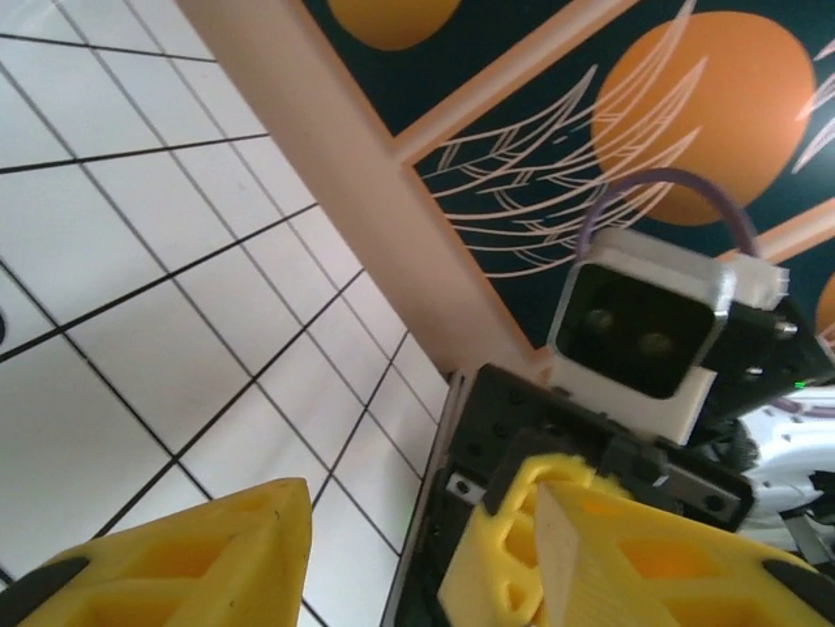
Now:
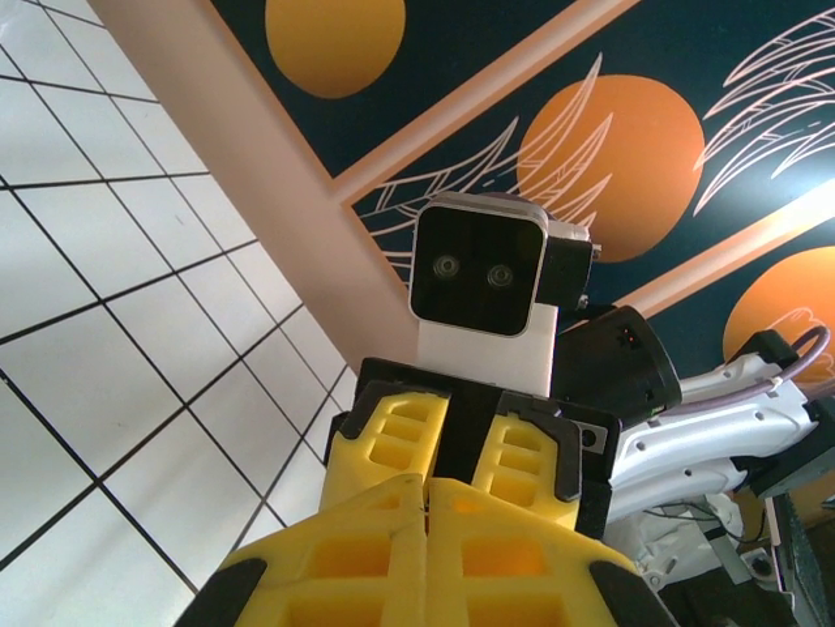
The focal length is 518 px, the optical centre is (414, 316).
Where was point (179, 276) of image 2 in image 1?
[242, 245]
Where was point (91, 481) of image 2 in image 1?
[169, 458]
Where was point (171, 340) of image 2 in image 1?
[238, 312]
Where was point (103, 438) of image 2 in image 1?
[178, 414]
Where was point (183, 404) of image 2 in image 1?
[251, 378]
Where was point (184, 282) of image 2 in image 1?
[248, 252]
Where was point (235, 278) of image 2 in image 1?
[297, 245]
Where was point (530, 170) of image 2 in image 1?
[607, 124]
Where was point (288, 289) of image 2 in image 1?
[349, 254]
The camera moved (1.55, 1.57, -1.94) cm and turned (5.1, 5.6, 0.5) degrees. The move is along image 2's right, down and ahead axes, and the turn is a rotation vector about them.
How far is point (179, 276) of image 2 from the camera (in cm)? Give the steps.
Match in image 1: (242, 245)
Lens distortion: small
Corrected for the turn = (242, 245) rotated by (-5.1, -5.6, -0.5) degrees = (185, 292)
Disparity in y = 292 − 276 = 16 px
Pixels from centre = 292 − 316 = -24 px
Depth = (focal length × move down − pixels from centre × move ahead) ÷ disparity = (518 × 1.57 − (-24) × (-1.94)) ÷ 16 = (813.26 − 46.56) ÷ 16 = 766.7 ÷ 16 = 47.9 cm
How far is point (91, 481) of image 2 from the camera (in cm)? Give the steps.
Match in image 1: (169, 458)
Lens distortion: small
Corrected for the turn = (169, 458) rotated by (-5.1, -5.6, -0.5) degrees = (97, 521)
Disparity in y = 521 − 481 = 40 px
Pixels from centre = 521 − 316 = 205 px
Depth = (focal length × move down − pixels from centre × move ahead) ÷ disparity = (518 × 1.57 − 205 × (-1.94)) ÷ 40 = (813.26 − (-397.7)) ÷ 40 = 1210.96 ÷ 40 = 30.3 cm
